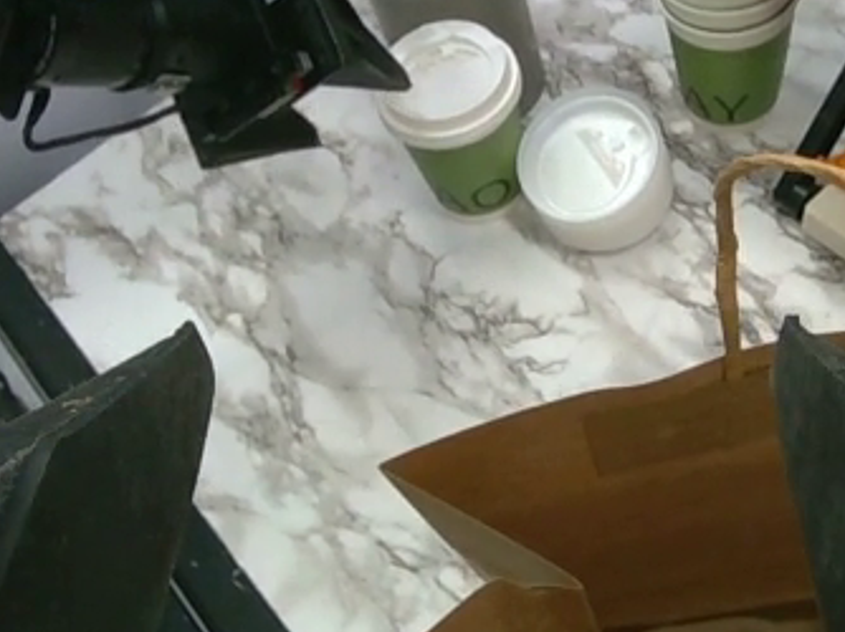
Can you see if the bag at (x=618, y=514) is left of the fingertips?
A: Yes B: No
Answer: B
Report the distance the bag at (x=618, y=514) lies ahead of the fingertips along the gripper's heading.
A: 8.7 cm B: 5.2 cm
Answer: B
